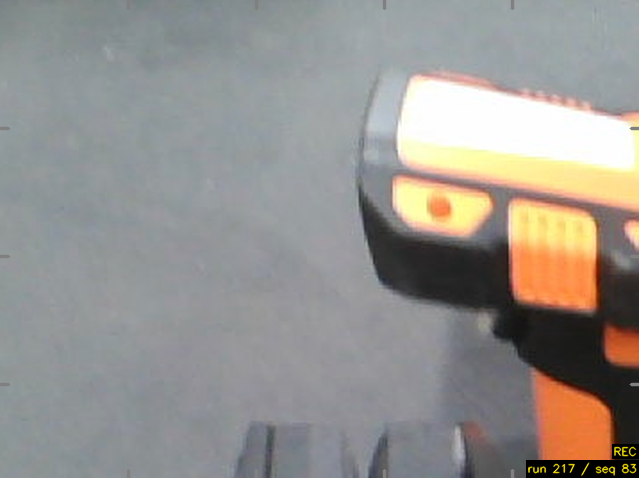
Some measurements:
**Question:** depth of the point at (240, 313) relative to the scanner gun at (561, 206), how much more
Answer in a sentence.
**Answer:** Along the depth axis, the point at (240, 313) lies beyond the scanner gun at (561, 206) by 238 mm.

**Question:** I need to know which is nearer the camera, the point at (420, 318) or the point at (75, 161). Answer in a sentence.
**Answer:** Of the point at (420, 318) and the point at (75, 161), nearest the camera position is the point at (420, 318).

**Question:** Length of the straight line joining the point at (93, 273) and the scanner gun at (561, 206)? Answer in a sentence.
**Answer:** From the point at (93, 273) to the scanner gun at (561, 206) it is 340 mm.

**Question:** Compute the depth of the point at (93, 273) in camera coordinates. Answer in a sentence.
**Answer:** The camera sees the point at (93, 273) at a depth of 500 mm.

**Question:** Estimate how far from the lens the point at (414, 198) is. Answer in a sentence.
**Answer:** The point at (414, 198) lies at roughly 215 mm from the camera.

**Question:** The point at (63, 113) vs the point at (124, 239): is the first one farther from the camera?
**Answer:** yes

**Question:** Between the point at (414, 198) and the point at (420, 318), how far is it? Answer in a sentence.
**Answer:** The segment joining the point at (420, 318) and the point at (414, 198) has a length of 217 mm.

